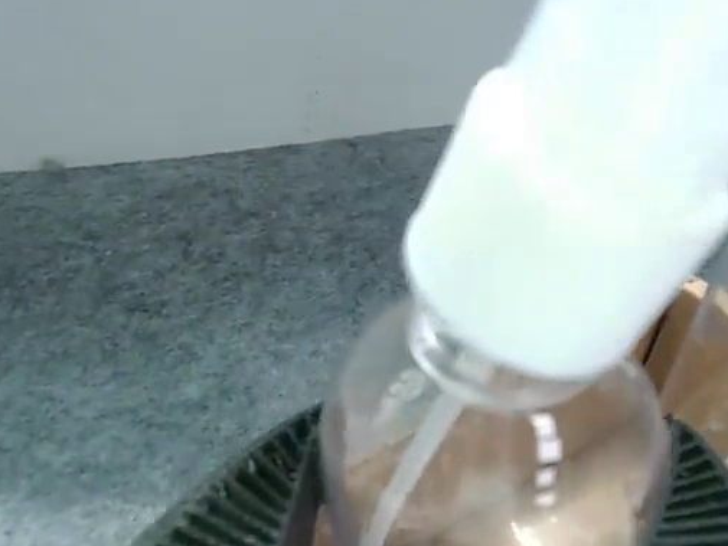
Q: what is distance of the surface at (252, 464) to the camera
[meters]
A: Close to 0.101 m.
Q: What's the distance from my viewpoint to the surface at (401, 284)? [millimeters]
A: It's 219 mm away.
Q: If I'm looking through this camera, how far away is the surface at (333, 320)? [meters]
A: Its depth is about 0.208 m.
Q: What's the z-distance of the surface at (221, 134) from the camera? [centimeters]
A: Somewhere near 28.3 cm.
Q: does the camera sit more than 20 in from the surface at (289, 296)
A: no
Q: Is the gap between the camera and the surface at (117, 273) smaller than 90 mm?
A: no
